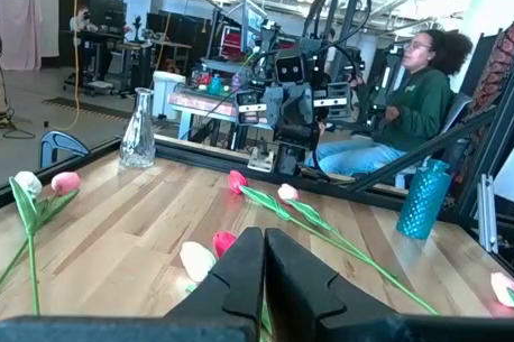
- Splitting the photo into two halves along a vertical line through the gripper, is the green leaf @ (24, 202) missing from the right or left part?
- Right.
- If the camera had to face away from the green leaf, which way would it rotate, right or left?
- Right.
